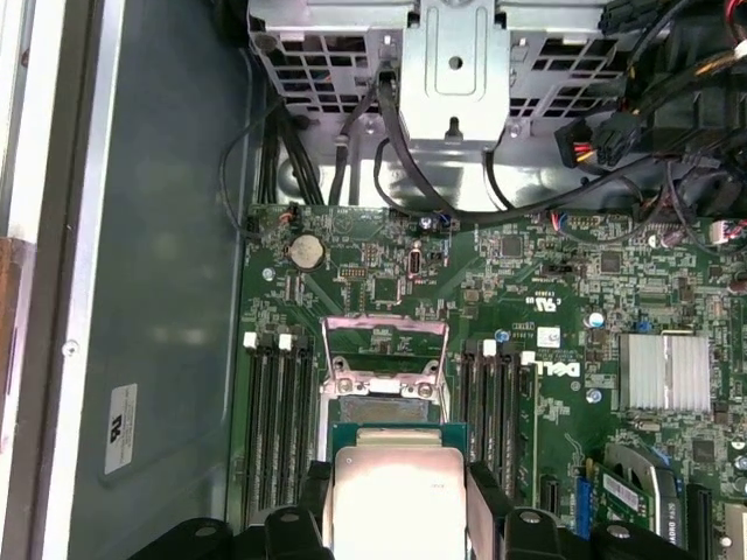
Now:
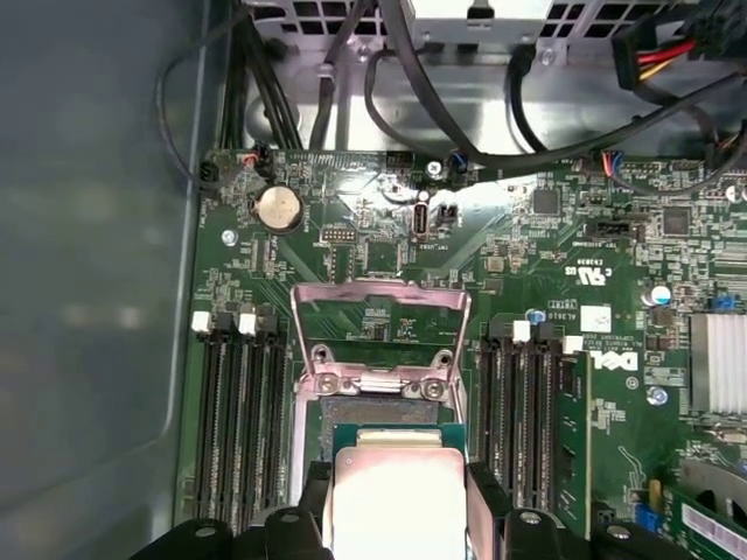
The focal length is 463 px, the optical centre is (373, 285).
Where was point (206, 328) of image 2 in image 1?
[253, 345]
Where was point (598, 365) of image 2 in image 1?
[550, 373]
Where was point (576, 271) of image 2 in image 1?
[533, 300]
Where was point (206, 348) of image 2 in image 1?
[252, 359]
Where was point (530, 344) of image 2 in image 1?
[497, 357]
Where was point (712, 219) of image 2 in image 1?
[638, 261]
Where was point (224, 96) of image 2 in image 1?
[261, 157]
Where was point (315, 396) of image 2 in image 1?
[335, 395]
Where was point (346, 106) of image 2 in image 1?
[357, 167]
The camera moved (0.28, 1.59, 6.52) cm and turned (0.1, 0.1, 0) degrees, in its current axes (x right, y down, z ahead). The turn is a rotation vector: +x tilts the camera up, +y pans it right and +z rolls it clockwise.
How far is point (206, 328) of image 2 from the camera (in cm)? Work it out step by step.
In image 1: (253, 345)
Lens distortion: small
With the camera's turn undone = (253, 345) rotated by (-0.1, -0.1, 0) degrees = (252, 346)
Parallax in x = 252 − 206 = 46 px
Pixels from centre = 252 − 373 = -121 px
Depth = (focal length × move right − pixels from centre × move ahead) / parallax = (463 × 0.28 − (-121) × 6.52) / 46 = (129.64 − (-788.92)) / 46 = 918.56 / 46 = 20.0 cm
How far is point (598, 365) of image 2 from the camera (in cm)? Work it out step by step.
In image 1: (550, 373)
Lens distortion: small
With the camera's turn undone = (550, 373) rotated by (-0.1, -0.1, 0) degrees = (549, 374)
Parallax in x = 549 − 598 = -49 px
Pixels from centre = 549 − 373 = 176 px
Depth = (focal length × move right − pixels from centre × move ahead) / parallax = (463 × 0.28 − 176 × 6.52) / (-49) = (129.64 − 1147.52) / (-49) = -1017.88 / (-49) = 20.8 cm
